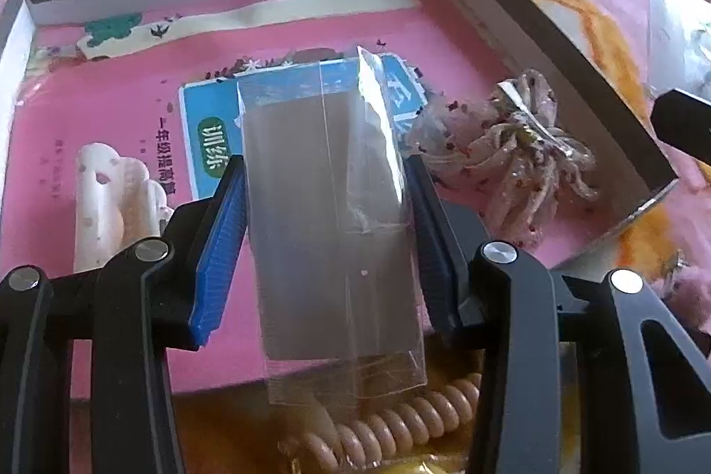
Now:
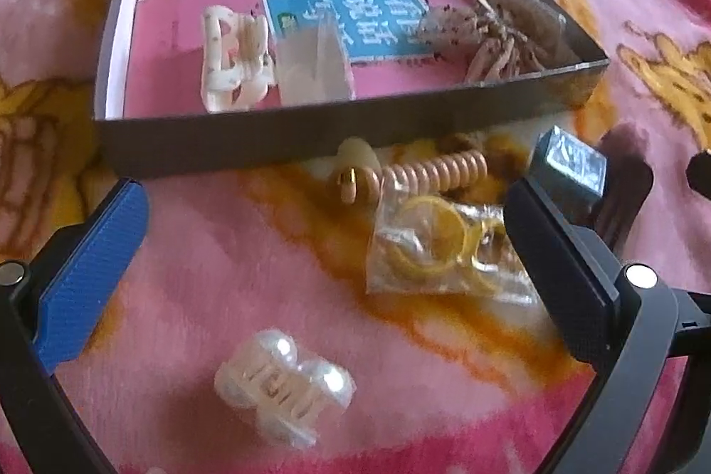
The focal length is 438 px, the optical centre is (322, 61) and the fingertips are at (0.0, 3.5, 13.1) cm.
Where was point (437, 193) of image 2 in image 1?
[422, 450]
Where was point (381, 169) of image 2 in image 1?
[338, 438]
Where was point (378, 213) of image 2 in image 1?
out of view
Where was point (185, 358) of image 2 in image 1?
out of view
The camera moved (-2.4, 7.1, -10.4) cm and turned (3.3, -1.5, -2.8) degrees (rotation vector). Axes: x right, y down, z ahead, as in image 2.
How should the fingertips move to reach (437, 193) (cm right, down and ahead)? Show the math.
Same point in image 1: (422, 450)
Lens distortion: too large to triangulate
Estimated depth: about 19.8 cm
Right of the camera: about 5.5 cm
Down from the camera: about 6.3 cm
Offset = (right, down, depth) - fingertips = (5.5, 6.3, 19.8) - (0.0, 3.5, 13.1) = (5.5, 2.8, 6.7) cm
Between the fingers? no
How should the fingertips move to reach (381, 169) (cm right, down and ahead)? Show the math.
Same point in image 1: (338, 438)
Lens distortion: too large to triangulate
Estimated depth: about 19.1 cm
Right of the camera: about 2.7 cm
Down from the camera: about 4.8 cm
Offset = (right, down, depth) - fingertips = (2.7, 4.8, 19.1) - (0.0, 3.5, 13.1) = (2.7, 1.3, 6.0) cm
Between the fingers? no
